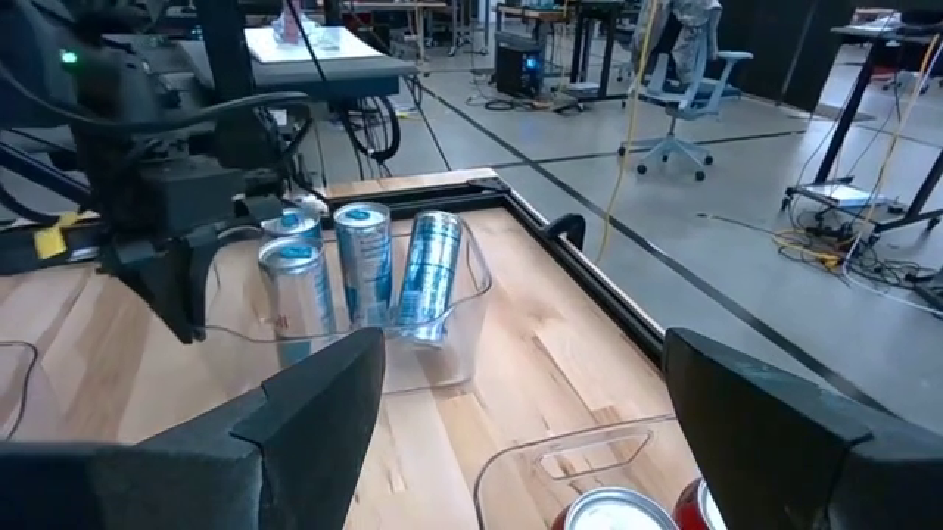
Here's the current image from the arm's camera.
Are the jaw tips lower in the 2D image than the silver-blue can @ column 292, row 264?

Yes.

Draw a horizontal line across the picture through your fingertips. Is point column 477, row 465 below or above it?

Below.

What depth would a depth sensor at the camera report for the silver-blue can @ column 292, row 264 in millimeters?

373 mm.

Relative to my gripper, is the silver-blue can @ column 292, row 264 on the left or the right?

Left.

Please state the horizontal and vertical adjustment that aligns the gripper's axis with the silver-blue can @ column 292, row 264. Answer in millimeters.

Left 156 mm, then down 73 mm.

